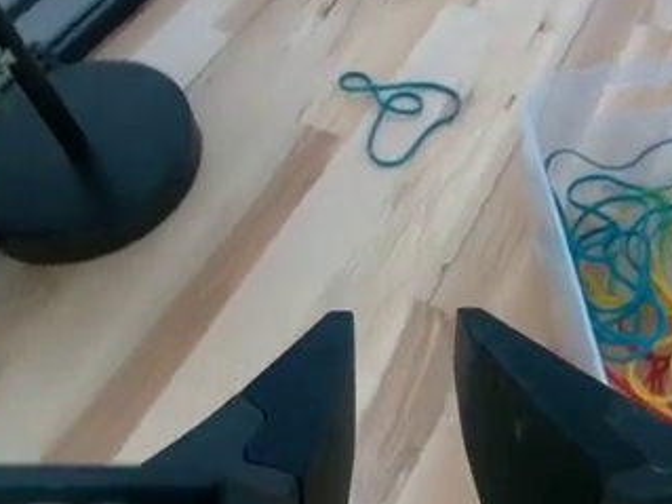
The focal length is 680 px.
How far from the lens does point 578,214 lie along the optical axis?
38.3cm

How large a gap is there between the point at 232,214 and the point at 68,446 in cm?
15.5

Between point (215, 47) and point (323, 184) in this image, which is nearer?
point (323, 184)

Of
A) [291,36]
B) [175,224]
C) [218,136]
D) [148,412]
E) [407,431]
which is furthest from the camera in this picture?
[291,36]

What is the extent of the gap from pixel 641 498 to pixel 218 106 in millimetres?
444

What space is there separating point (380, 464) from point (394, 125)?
0.705ft

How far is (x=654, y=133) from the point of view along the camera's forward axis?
40.8 cm

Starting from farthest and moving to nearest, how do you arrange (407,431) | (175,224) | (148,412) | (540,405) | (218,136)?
(218,136)
(175,224)
(148,412)
(407,431)
(540,405)

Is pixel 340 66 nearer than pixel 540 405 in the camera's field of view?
No

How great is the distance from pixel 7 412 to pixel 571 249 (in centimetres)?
31.1

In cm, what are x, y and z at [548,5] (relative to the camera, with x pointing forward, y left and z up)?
(48.2, -15.4, 17.8)

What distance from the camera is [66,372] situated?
37.1 centimetres

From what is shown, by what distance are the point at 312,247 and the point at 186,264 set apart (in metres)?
0.07

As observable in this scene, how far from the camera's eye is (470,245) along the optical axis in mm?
382

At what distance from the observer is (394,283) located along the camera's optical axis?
1.231 ft

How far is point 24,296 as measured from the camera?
0.40 m

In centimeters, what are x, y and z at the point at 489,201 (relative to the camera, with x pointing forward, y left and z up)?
(39.6, -9.0, 3.0)

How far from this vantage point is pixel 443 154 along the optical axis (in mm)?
419

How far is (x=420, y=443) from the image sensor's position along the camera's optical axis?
326 mm

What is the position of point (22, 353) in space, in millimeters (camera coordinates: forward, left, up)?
(381, 173, -55)

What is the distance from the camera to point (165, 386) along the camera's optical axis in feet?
1.18

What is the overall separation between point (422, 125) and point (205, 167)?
0.465ft

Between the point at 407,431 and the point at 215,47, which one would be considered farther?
the point at 215,47
